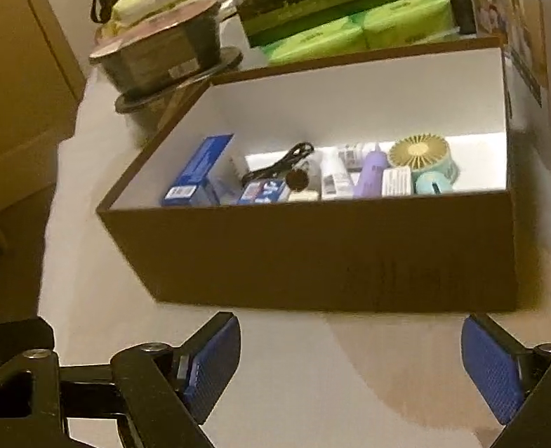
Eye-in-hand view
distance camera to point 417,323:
39 cm.
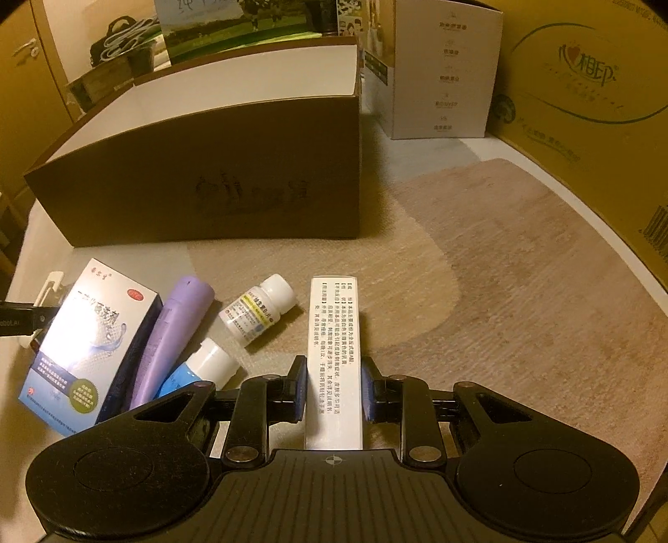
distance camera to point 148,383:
16 cm.
